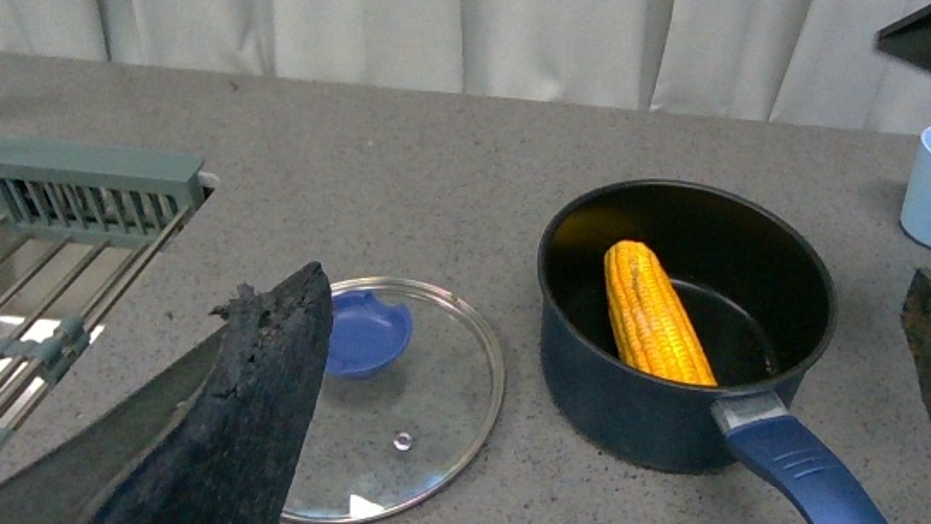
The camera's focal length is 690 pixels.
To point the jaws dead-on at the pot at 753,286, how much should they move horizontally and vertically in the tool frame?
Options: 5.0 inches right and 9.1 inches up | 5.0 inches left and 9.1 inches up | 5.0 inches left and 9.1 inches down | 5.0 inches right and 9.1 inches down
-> 5.0 inches right and 9.1 inches down
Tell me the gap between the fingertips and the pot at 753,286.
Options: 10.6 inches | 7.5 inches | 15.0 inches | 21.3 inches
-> 15.0 inches
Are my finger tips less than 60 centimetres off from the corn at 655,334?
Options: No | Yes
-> Yes
